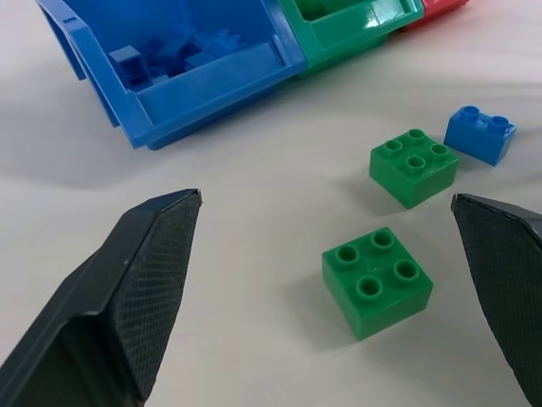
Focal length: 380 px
Operator: I'm wondering whether the smaller two-stud blue brick is less wide than 0.083 m. Reply YES or NO.
Robot: YES
Operator: Tell me the distance from the viewpoint to the smaller two-stud blue brick.
Robot: 0.201 m
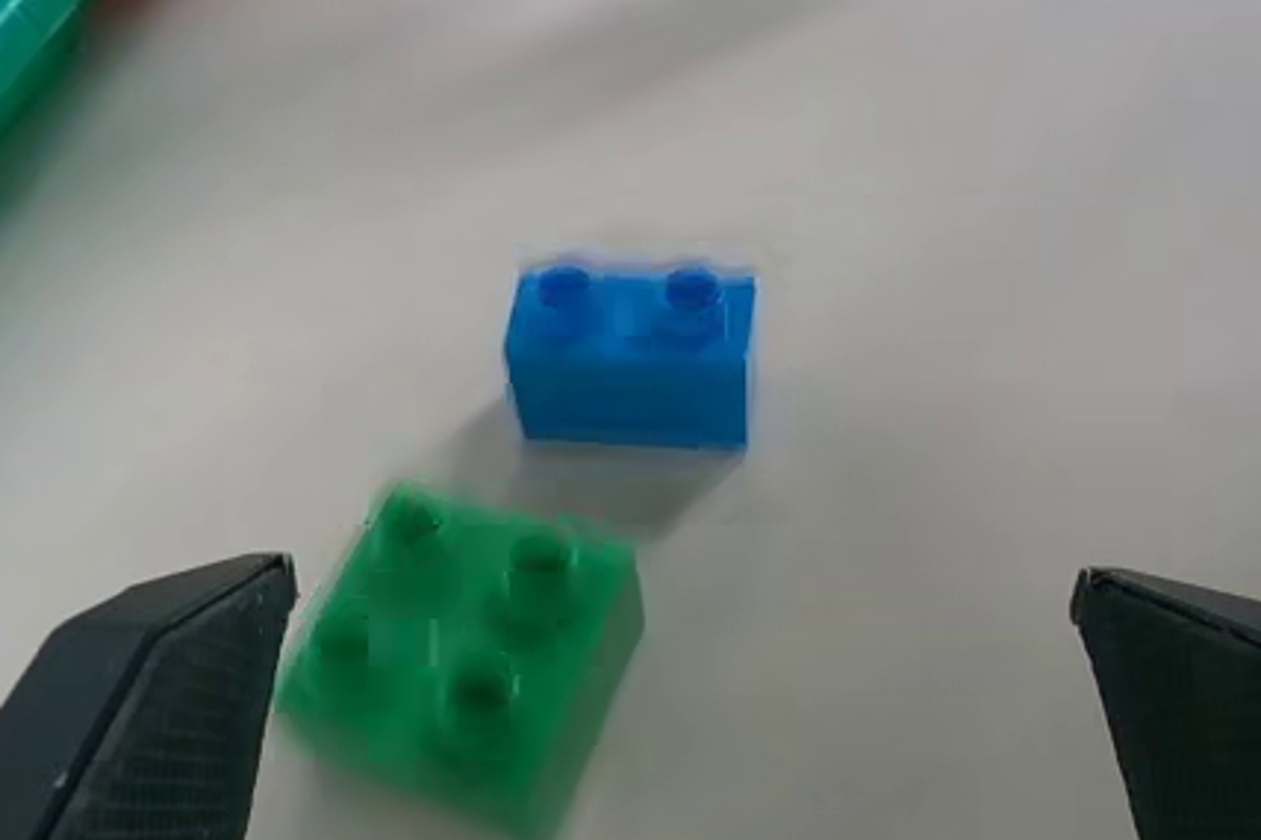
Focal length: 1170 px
Operator: I'm wondering whether the blue block is less wide than 0.01 m. Reply YES or NO.
Robot: NO
Operator: Tell me the distance from the viewpoint to the blue block.
Robot: 0.150 m
